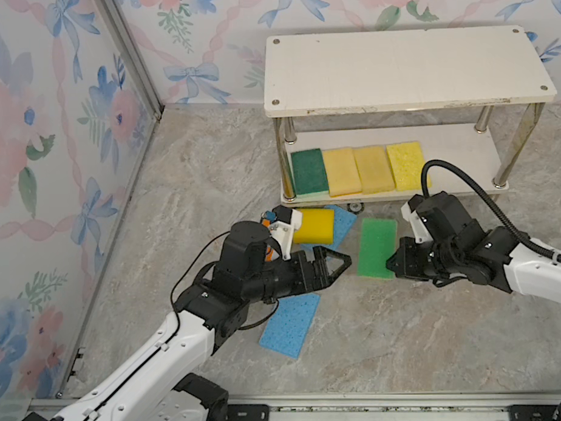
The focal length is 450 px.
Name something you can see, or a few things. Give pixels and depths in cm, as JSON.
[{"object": "yellow sponge", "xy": [375, 175], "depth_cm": 99.0}, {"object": "dark green scouring sponge", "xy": [308, 167], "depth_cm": 99.9}, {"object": "yellow sponge", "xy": [344, 177], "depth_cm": 98.4}]
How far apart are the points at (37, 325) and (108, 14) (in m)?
0.643
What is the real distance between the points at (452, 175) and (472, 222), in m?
0.079
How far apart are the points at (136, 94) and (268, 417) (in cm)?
84.1
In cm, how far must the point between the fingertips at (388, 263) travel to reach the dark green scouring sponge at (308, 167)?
28.3
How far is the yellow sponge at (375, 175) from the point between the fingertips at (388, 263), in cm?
21.2
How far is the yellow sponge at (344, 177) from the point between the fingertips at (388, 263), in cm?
22.1
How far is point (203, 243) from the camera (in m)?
0.977
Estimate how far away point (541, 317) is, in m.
0.878
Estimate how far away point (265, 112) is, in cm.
75.2
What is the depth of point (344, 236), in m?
0.979
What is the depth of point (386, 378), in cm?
81.3
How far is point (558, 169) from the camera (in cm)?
111.0
